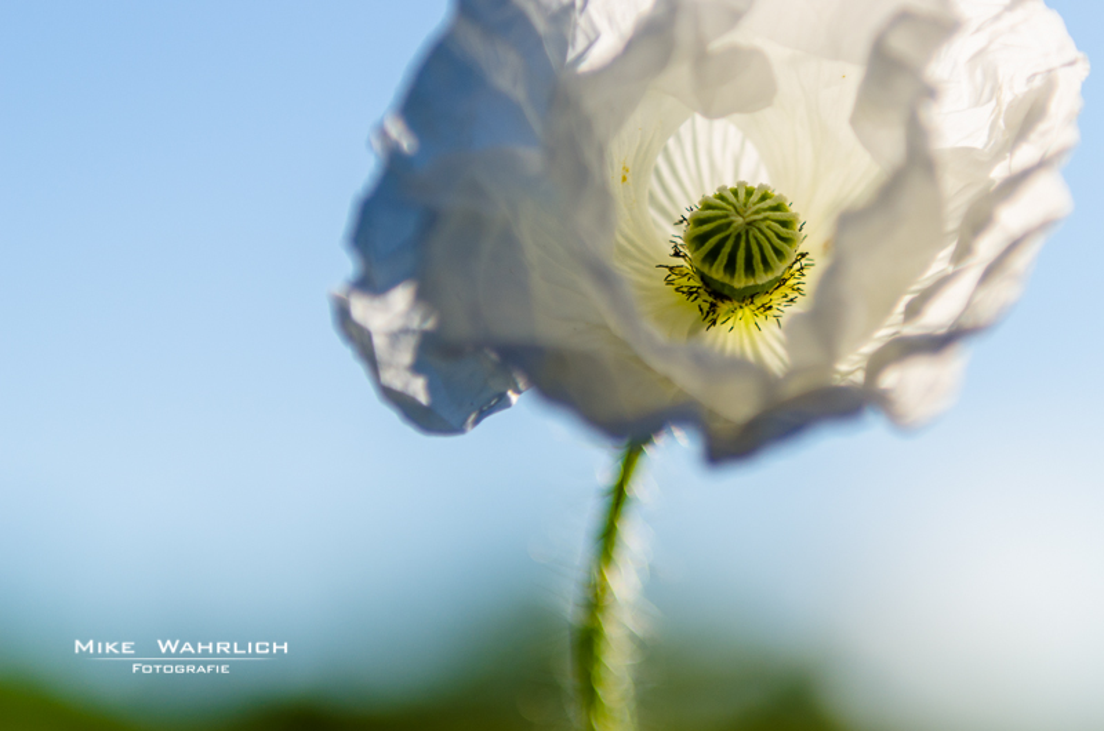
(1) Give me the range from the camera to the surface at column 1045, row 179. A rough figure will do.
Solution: 117 millimetres.
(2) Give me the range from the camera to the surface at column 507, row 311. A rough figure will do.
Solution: 117 millimetres.
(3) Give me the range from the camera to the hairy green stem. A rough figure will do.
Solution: 128 millimetres.
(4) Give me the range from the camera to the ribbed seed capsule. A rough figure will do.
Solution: 133 millimetres.
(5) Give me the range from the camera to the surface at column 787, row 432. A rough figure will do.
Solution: 109 millimetres.
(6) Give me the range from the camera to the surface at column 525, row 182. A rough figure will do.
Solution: 114 millimetres.
